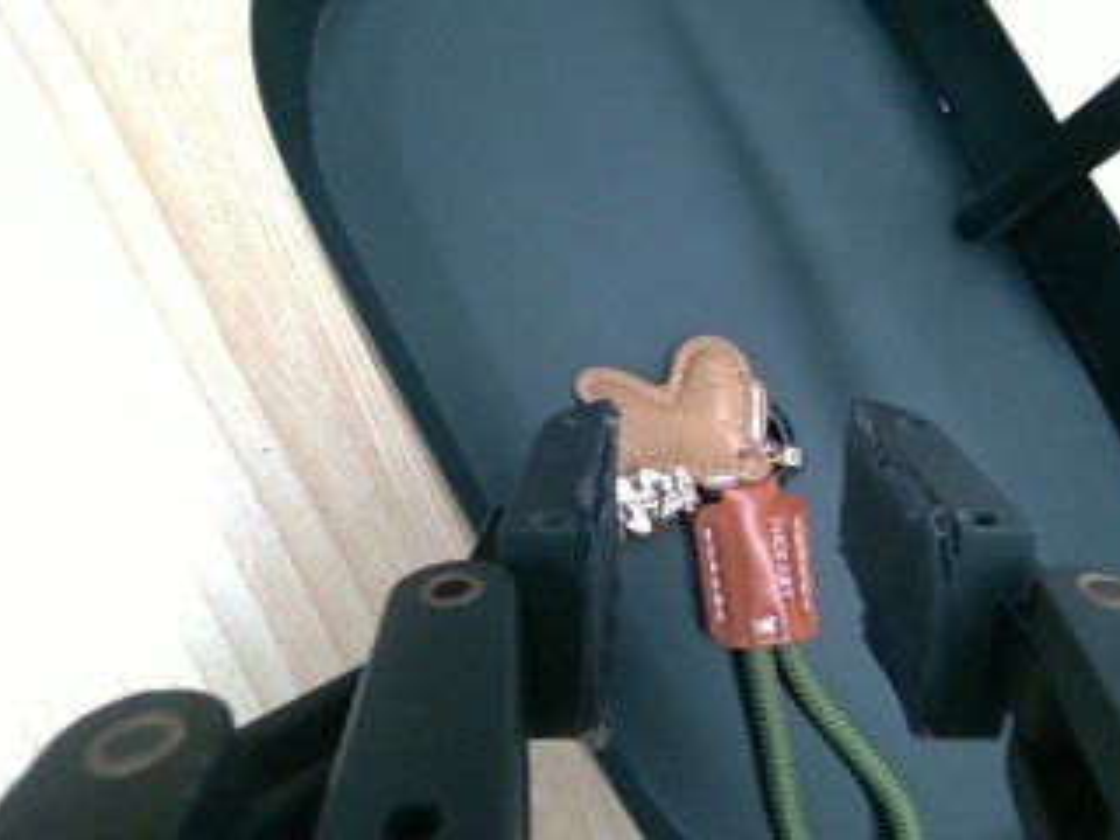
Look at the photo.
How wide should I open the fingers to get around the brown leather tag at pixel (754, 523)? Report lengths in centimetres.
2.5 centimetres
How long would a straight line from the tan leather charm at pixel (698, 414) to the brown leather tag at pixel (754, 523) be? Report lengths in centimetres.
2.7 centimetres
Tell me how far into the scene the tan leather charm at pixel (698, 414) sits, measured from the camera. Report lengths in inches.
6.7 inches
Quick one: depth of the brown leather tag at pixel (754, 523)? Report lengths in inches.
6.5 inches
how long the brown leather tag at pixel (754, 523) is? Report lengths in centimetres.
3.6 centimetres
